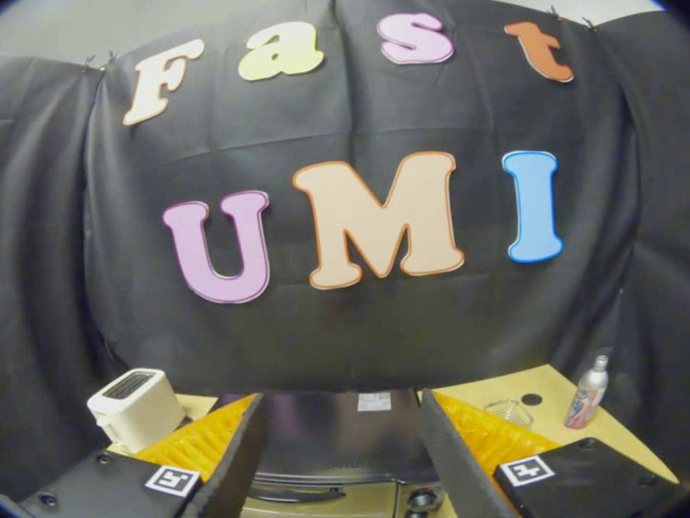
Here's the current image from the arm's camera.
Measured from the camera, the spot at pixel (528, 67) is 607 mm away.
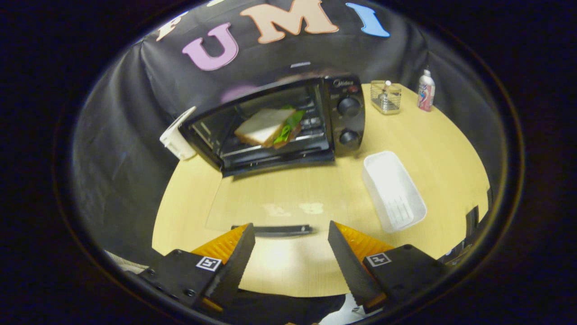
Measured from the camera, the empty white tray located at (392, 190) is 232 mm away.
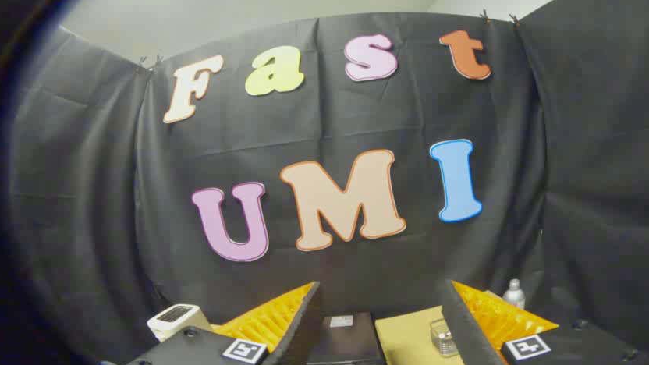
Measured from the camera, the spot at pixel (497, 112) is 773 mm away.
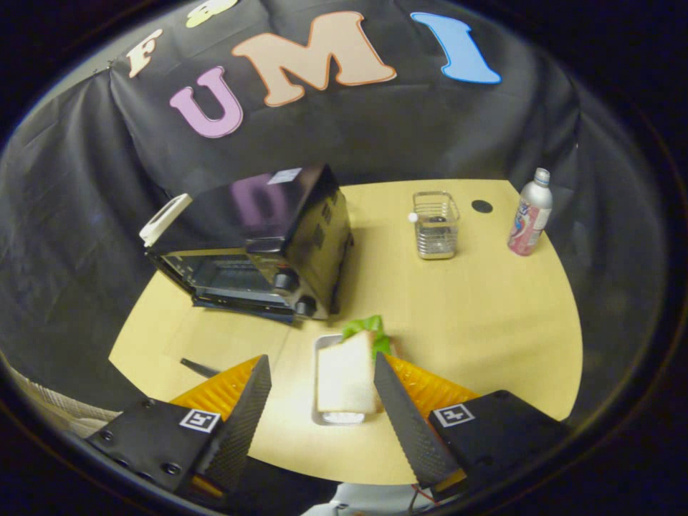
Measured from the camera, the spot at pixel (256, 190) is 364 mm away.
